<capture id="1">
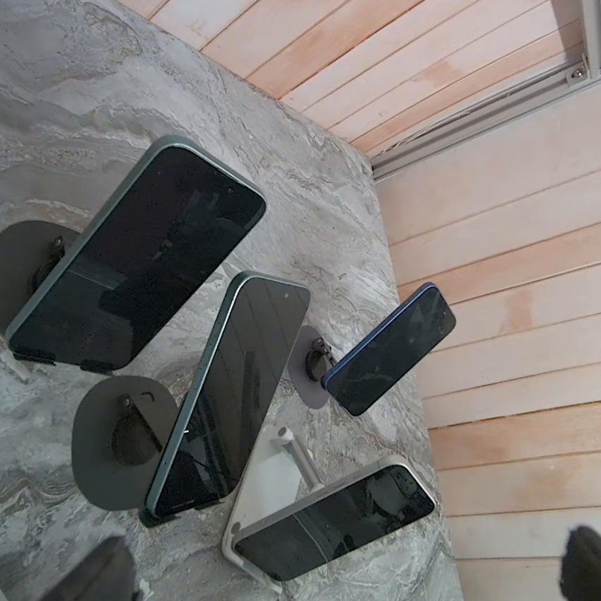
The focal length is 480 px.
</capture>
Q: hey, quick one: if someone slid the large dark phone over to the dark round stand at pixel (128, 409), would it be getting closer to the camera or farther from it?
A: closer
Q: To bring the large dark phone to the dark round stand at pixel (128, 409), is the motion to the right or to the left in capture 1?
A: left
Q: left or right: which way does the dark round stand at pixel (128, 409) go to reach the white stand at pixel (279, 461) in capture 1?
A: right
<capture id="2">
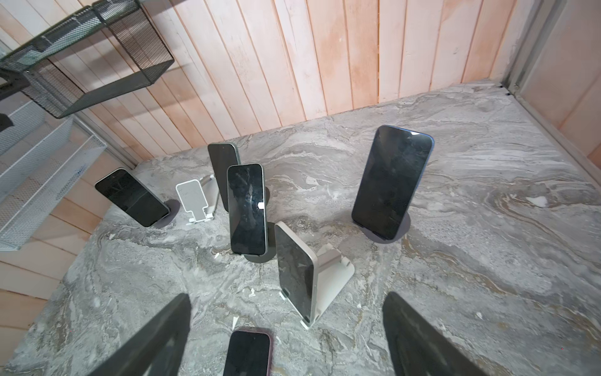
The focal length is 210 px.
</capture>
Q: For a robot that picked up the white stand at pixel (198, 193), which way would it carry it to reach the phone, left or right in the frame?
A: right
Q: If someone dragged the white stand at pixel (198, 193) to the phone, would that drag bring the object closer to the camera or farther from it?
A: closer
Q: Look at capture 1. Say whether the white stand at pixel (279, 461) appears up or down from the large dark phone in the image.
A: down
